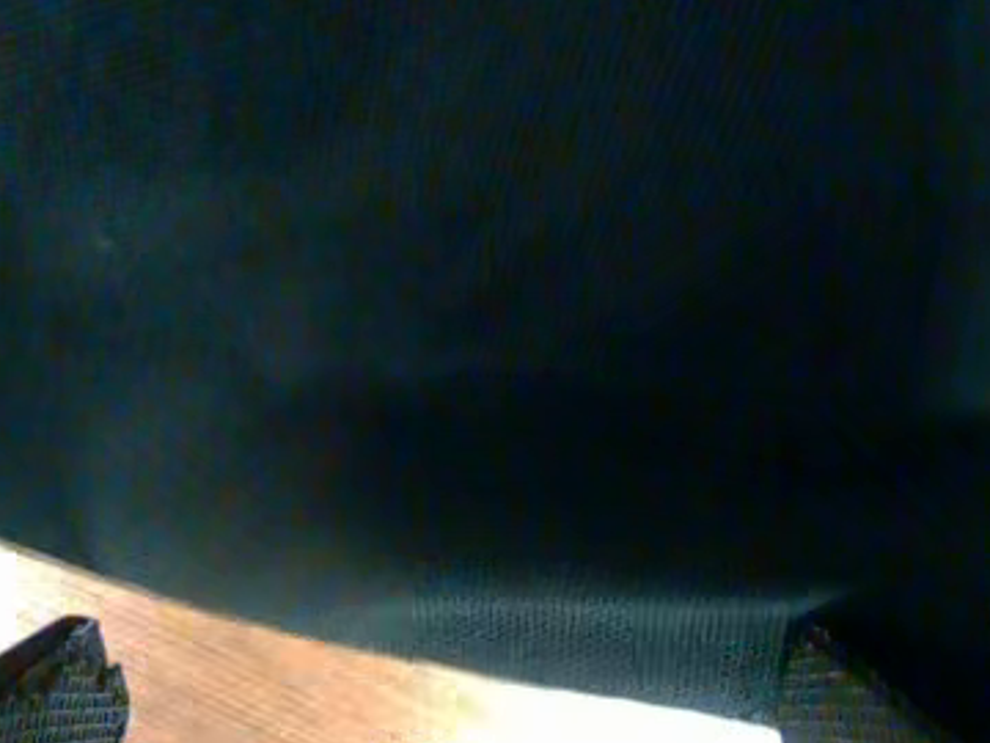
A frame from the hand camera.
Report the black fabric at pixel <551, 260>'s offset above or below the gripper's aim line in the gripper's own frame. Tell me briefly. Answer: 4.1 centimeters up relative to the gripper axis.
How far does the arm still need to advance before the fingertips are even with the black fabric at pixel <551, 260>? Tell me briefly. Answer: 1.3 centimeters or so.
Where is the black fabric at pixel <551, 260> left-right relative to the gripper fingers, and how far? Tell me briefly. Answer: About 1.0 centimeters right, I think.
